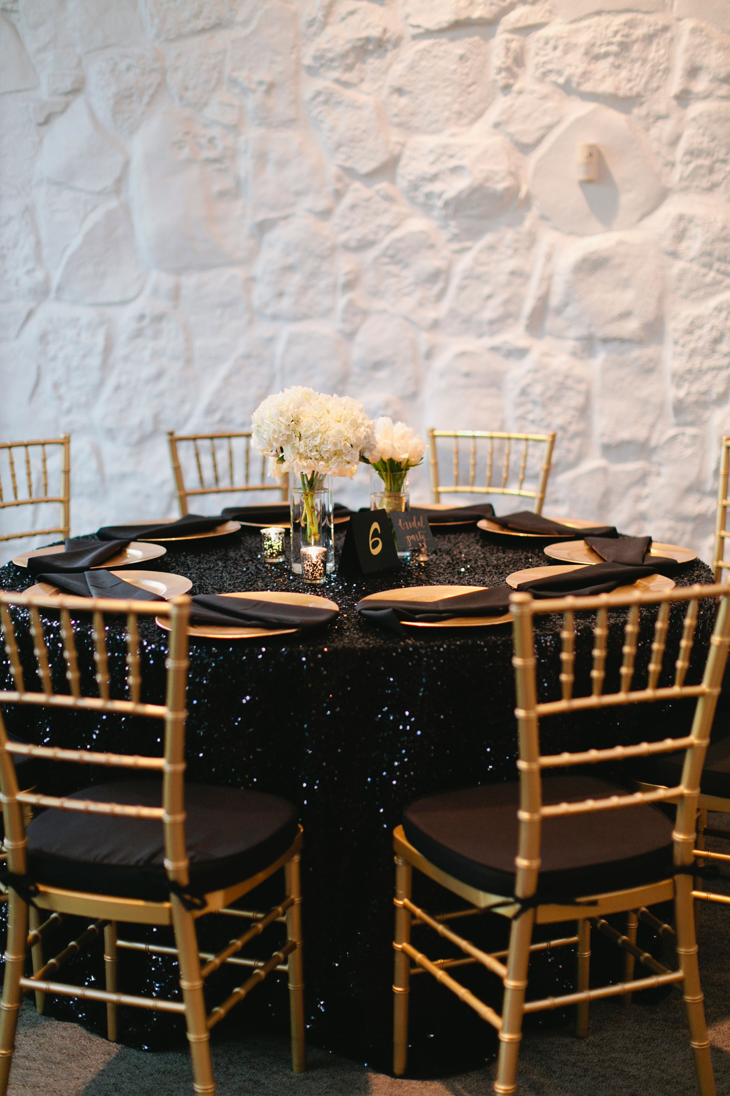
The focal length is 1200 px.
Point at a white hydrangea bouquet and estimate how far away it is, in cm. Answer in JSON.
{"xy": [312, 441], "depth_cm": 233.5}
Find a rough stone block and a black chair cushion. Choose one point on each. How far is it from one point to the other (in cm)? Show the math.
Rough stone block: at (187, 194), depth ~ 397.0 cm
Black chair cushion: at (565, 840), depth ~ 196.0 cm
Difference in the image plane ~ 187.7 cm
Depth difference = 397.0 - 196.0 = 201.0 cm
Distance = sqrt(difference in the image plane**2 + depth difference**2) = sqrt(187.7**2 + 201.0**2) = 275.0 cm
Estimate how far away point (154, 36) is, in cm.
388.2
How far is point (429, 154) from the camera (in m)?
3.784
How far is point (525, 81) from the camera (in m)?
3.694
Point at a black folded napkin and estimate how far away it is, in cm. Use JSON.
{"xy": [596, 579], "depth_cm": 230.9}
